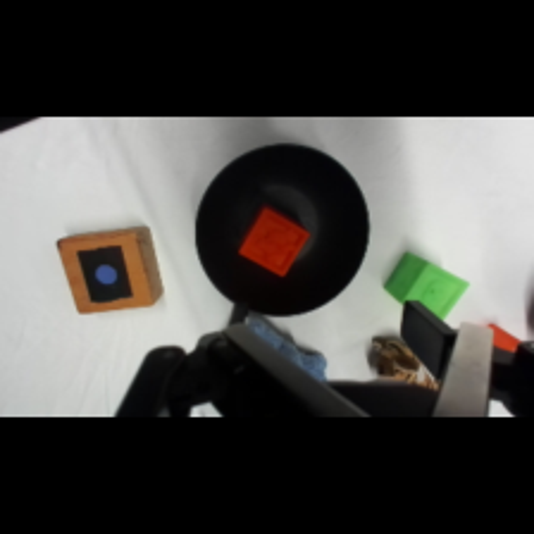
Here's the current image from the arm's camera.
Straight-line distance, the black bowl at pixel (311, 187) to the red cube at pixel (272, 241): 3.2 inches.
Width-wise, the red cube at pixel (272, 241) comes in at 2.1 inches.
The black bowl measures 6.8 inches across.
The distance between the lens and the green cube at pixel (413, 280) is 12.7 inches.
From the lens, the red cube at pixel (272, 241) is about 11.8 inches away.
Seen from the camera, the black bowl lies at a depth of 12.8 inches.
